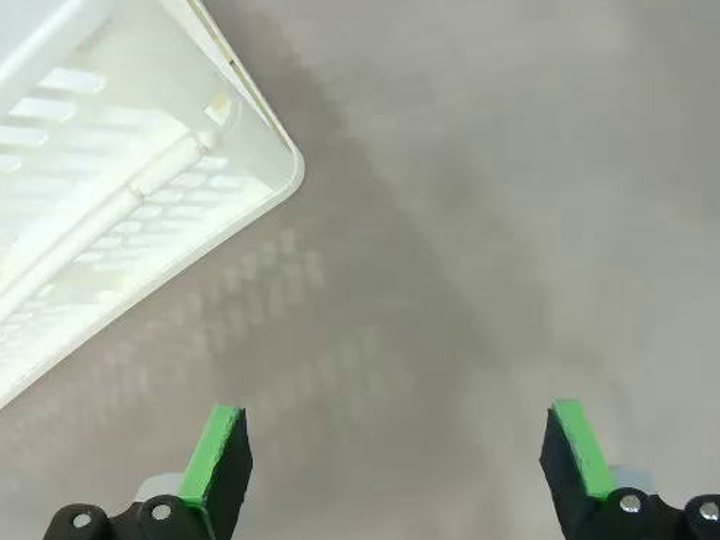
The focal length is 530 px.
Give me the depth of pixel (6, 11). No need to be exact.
7cm

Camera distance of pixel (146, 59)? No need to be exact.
12cm

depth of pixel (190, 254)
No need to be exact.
25cm

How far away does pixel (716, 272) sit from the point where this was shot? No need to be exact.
21cm

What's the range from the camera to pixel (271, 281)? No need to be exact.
25cm

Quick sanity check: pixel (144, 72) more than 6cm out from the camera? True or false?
True

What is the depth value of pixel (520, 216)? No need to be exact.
23cm

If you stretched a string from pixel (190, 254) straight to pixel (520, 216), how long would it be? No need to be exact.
15cm

